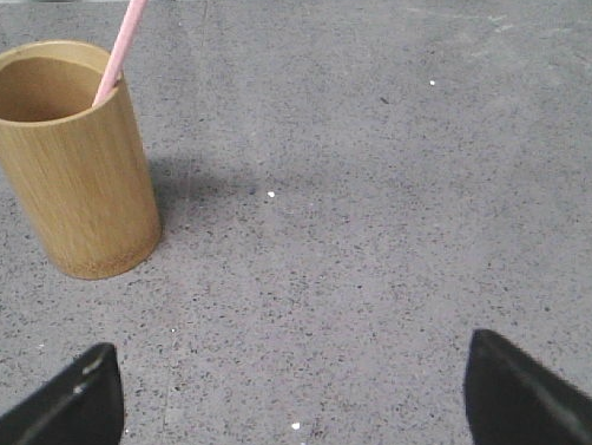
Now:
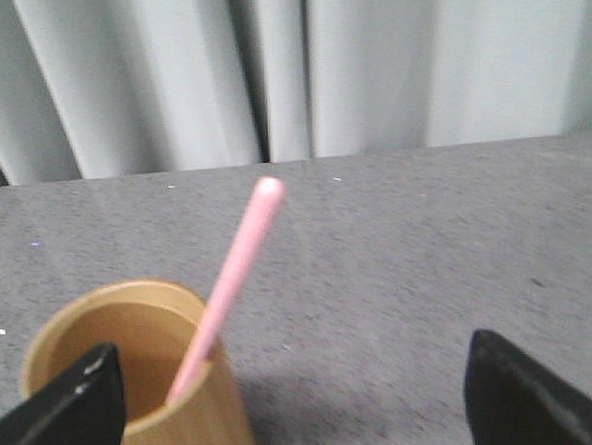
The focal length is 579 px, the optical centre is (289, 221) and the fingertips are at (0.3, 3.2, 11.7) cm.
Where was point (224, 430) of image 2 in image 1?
[128, 149]
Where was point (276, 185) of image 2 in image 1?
out of view
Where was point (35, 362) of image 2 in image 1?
out of view
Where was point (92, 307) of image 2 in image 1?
[19, 58]
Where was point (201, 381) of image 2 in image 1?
[111, 98]
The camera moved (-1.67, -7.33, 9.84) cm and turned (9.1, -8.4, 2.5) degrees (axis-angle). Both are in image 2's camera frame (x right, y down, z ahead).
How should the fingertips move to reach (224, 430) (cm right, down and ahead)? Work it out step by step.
In image 1: (128, 149)
Lens distortion: small
Without the rotation = (128, 149) rotated by (-9.1, 8.4, -2.5) degrees = (216, 247)
Parallax in y = 247 - 430 = -183 px
Pixels from centre = 247 - 221 = 26 px
Depth = (focal length * move down - pixels from centre * move ahead) / parallax = (579 * (-7.33) - 26 * 9.84) / (-183) = (-4244.07 - 255.84) / (-183) = -4499.91 / (-183) = 24.6 cm
Right of the camera = (x - centre x) * depth / focal length = (224 - 289) * 24.6 / 579 = -2.8 cm
Down from the camera = (y - centre y) * depth / focal length = (430 - 221) * 24.6 / 579 = 8.9 cm
From the fingertips = (right, down, depth) - fingertips = (-2.8, 8.9, 24.6) - (0.3, 3.2, 11.7) = (-3.1, 5.7, 12.9) cm
Between the fingers? no
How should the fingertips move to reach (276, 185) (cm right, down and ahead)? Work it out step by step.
In image 1: out of view, so can't triangulate
Depth by eye ≈ 17.4 cm
Right of the camera = (x - centre x) * depth / focal length = (276 - 289) * 17.4 / 579 = -0.4 cm
Down from the camera = (y - centre y) * depth / focal length = (185 - 221) * 17.4 / 579 = -1.1 cm
From the fingertips = (right, down, depth) - fingertips = (-0.4, -1.1, 17.4) - (0.3, 3.2, 11.7) = (-0.7, -4.3, 5.7) cm
Between the fingers? no
